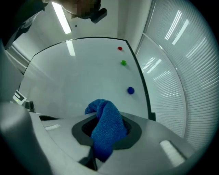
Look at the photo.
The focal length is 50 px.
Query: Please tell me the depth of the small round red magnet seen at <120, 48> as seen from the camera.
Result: roughly 12.4 inches
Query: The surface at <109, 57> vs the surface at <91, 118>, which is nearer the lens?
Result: the surface at <91, 118>
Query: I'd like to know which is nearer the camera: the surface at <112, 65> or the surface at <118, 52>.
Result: the surface at <112, 65>
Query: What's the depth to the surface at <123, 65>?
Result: roughly 10.6 inches
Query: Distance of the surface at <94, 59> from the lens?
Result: roughly 10.1 inches
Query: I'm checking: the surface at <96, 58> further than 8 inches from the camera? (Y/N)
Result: Y
